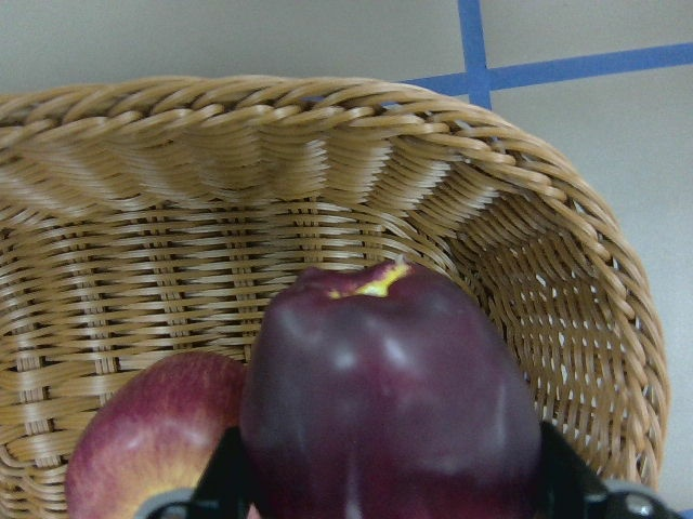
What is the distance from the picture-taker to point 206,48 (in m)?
0.22

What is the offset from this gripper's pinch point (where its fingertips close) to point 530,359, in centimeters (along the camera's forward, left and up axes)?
(6.7, -7.0, 1.2)

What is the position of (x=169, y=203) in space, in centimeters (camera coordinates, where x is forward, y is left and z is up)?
(21.5, 7.7, 2.4)

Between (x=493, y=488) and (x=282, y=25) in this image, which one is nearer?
(x=493, y=488)

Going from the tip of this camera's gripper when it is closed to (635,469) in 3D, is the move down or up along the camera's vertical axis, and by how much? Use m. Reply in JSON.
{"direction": "down", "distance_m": 0.021}

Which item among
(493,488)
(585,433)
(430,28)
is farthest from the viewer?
(430,28)

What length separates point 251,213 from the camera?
21.8cm

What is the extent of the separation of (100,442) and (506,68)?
0.22 meters

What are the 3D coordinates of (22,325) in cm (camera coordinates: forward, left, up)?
(21.4, 14.0, -2.8)

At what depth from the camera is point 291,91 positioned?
0.520 ft

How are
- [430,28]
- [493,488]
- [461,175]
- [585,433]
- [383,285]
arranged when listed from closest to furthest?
[493,488] < [383,285] < [461,175] < [585,433] < [430,28]

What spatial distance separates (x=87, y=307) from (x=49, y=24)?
12.3cm

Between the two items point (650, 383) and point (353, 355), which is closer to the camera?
point (353, 355)

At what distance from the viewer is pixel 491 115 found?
0.17 m

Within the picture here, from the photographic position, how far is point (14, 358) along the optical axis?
21.5 centimetres

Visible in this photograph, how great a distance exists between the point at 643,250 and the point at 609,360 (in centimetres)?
8.3

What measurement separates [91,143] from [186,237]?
0.06 metres

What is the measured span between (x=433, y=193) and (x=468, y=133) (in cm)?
4.0

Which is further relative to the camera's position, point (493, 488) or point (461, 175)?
point (461, 175)

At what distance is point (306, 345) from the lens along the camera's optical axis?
12.1 centimetres

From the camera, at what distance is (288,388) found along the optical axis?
12.2 cm

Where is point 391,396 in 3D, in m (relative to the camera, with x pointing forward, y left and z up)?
(0.115, -0.010, -0.031)

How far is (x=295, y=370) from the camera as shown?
0.12 meters

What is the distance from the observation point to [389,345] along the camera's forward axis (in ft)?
0.39

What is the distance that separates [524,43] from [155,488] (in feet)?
0.77

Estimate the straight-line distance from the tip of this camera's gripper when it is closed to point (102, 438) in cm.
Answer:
9.3

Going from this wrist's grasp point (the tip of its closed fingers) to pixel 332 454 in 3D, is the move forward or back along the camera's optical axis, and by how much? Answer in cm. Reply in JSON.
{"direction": "back", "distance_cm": 4.4}
